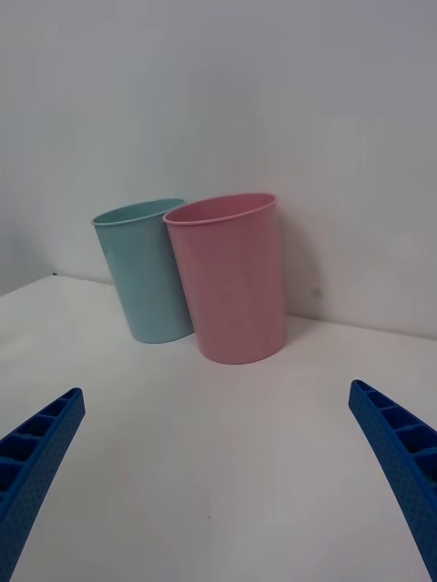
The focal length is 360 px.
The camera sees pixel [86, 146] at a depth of 0.780 metres.
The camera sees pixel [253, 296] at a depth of 0.486 metres.
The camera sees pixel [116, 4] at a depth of 0.584 metres.
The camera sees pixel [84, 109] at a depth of 0.734 metres.
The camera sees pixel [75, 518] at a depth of 0.346 metres.
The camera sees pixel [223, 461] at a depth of 0.378 metres.
